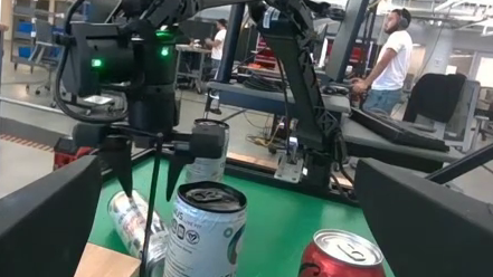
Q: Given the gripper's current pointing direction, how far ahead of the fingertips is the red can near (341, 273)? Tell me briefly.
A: 11.2 centimeters along the approach axis.
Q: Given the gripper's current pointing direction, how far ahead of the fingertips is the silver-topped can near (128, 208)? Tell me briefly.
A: 31.1 centimeters along the approach axis.
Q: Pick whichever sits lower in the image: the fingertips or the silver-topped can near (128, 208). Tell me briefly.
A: The silver-topped can near (128, 208) is lower in the image.
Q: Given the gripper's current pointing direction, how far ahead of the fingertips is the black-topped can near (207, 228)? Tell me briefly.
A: 11.3 centimeters along the approach axis.
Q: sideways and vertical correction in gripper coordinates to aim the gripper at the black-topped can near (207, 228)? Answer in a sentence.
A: Shift 0.3 centimeters left and 10.8 centimeters down.
